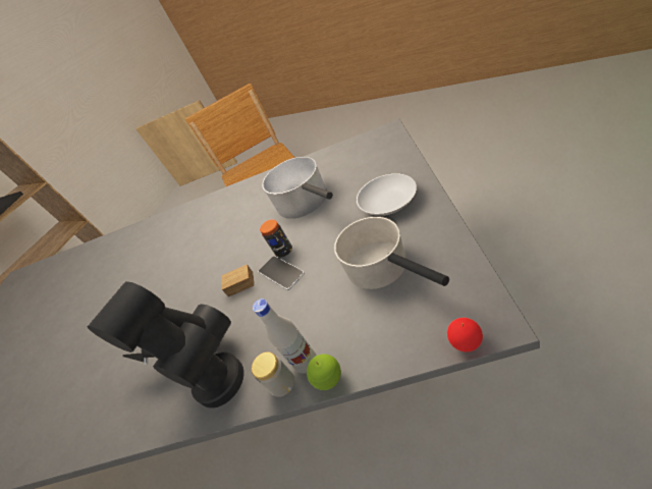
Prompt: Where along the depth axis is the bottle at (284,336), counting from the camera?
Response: 74.7cm

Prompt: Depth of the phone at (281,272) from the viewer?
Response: 108.9cm

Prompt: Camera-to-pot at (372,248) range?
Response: 103.2cm

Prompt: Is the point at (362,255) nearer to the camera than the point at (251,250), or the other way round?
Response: the point at (362,255)

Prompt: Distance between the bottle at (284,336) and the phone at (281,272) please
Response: 36.0cm

